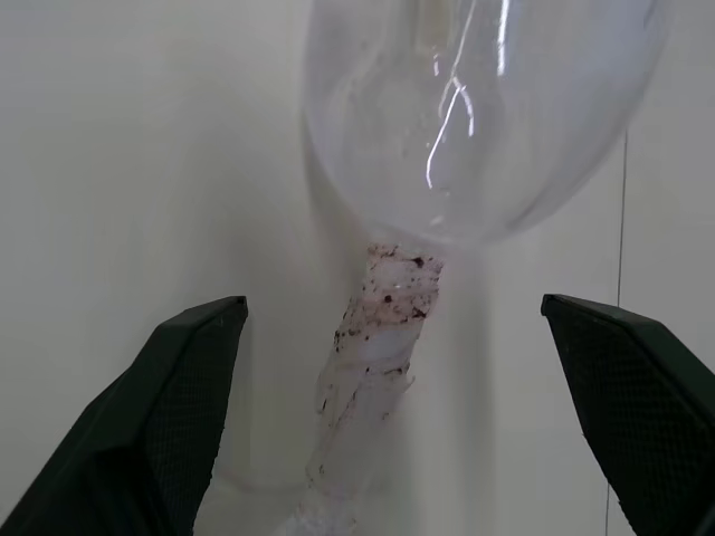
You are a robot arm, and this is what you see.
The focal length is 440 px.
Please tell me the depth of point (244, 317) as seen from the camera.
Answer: ~10.2 centimetres.
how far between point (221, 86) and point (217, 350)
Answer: ~6.3 centimetres.
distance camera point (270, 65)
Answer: ~10.7 centimetres.
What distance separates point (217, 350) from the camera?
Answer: ~8.2 centimetres.
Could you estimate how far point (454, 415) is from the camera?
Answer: ~14.7 centimetres.
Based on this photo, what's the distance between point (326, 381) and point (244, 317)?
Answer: ~2.5 centimetres.
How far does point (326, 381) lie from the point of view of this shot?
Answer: ~9.5 centimetres.
